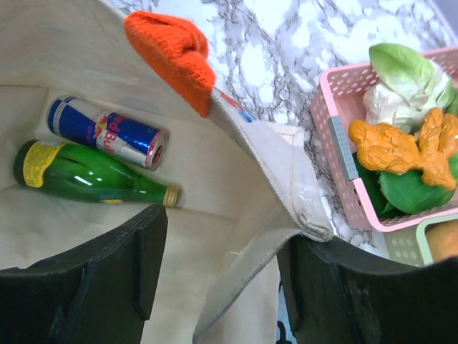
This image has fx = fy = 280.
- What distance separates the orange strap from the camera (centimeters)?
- 9.3 centimetres
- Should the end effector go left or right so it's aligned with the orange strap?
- left
